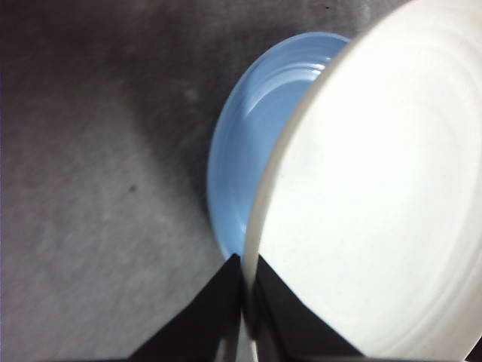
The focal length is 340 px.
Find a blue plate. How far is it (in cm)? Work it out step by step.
Location: (260, 105)
Edges: (212, 222), (306, 33)
Size in pixels = sqrt((306 - 212)^2 + (222 - 33)^2) = 211 px
True size ≈ 14.3 cm
Distance from the camera = focal length * true size / size in pixels = 340 * 14.3 / 211 = 23.0 cm
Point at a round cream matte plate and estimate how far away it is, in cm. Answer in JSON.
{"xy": [365, 220], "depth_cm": 18.0}
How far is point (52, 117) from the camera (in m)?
0.182
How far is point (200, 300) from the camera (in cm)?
9.0
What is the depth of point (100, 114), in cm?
19.4
